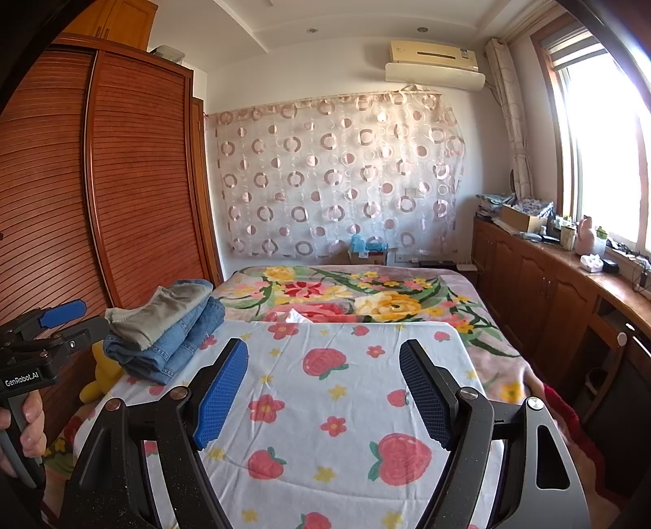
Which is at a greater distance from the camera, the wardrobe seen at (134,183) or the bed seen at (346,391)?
the wardrobe
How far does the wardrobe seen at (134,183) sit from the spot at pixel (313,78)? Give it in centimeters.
roughly 173.3 centimeters
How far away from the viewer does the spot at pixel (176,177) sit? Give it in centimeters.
roughly 111.9 centimeters
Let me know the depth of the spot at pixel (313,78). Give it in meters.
roughly 1.698 meters
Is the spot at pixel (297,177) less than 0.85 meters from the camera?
no
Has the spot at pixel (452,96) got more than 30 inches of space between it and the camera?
yes
